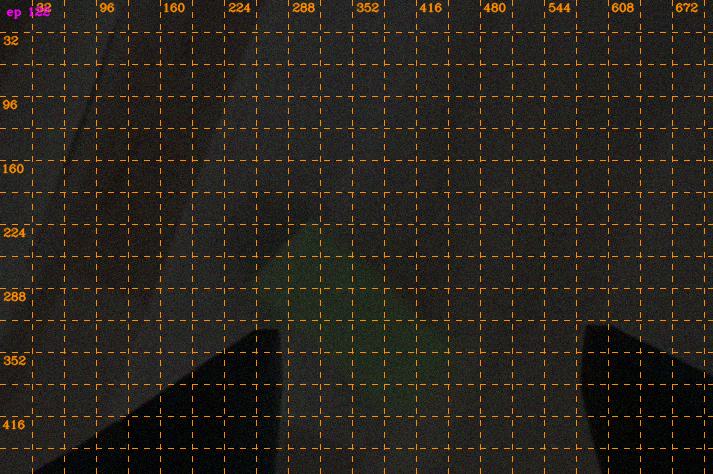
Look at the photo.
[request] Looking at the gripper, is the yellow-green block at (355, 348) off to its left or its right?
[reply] Left
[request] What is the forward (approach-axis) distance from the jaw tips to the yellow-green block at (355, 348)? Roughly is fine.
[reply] Approximately 10 centimetres
